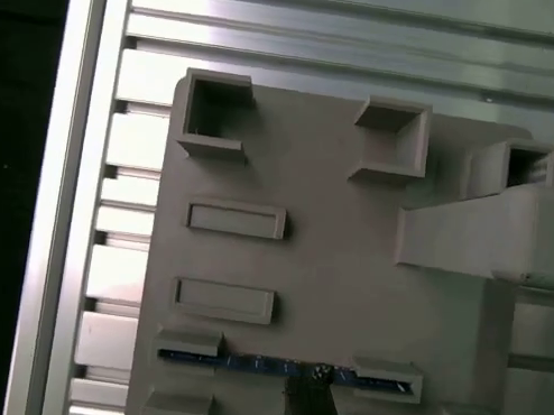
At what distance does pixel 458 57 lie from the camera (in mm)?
274

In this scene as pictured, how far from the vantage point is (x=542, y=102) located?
275 millimetres

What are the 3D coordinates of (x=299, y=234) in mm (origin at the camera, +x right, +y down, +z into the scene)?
(13, 16, 258)

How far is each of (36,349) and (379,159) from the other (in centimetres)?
23.1

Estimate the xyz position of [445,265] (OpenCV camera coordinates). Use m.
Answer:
(0.069, 0.024, 0.180)

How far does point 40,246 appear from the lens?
0.260 m

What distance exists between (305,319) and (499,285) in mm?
118

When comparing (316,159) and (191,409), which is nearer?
(191,409)

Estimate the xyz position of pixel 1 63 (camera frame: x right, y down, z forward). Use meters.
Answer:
(-0.659, -0.345, 1.065)

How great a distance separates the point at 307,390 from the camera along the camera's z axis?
14.8 centimetres

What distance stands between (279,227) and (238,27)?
0.126 meters

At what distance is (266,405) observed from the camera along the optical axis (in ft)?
0.827

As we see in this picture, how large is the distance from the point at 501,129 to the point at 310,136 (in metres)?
0.116

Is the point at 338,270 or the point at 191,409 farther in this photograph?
the point at 338,270

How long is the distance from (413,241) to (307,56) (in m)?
0.128

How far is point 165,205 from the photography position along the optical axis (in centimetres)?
25.8

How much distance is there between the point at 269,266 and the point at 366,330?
0.067 meters

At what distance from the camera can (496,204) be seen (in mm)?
139

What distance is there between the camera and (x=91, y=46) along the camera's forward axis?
0.885ft

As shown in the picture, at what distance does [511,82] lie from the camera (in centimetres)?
27.4

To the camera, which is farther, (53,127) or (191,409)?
(53,127)
